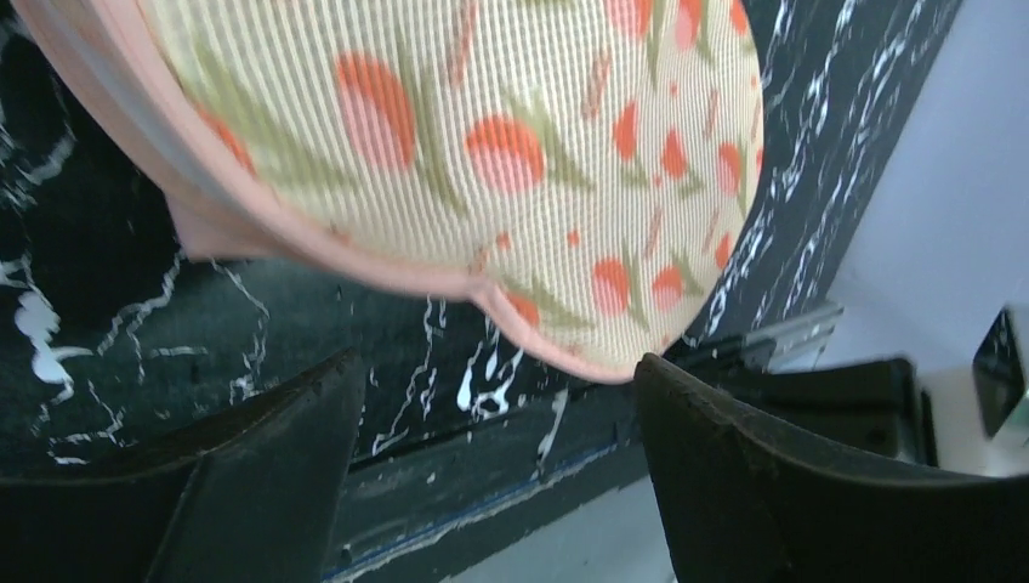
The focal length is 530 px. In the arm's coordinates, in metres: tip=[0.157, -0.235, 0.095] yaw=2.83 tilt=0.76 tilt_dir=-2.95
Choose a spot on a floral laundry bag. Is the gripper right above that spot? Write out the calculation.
Floral laundry bag: pixel (490, 152)
Where the gripper would land: (364, 259)
Gap right in the image ~ 0.018 m
Gap up in the image ~ 0.051 m
Image right, in the arm's axes = (cos(yaw), sin(yaw)) = (cos(2.83), sin(2.83)) = (-0.952, 0.307)
Image up, in the arm's axes = (-sin(yaw), cos(yaw)) = (-0.307, -0.952)
Move = gap right * image right + gap up * image up = 0.018 * (-0.952, 0.307) + 0.051 * (-0.307, -0.952) = (-0.033, -0.043) m
Target = tip + move = (0.157, -0.235) + (-0.033, -0.043) = (0.124, -0.278) m
Distance to move = sqrt((-0.033)**2 + (-0.043)**2) = 0.054 m
Lined up (within 0.02 m)? 0.054 >= 0.02, so no
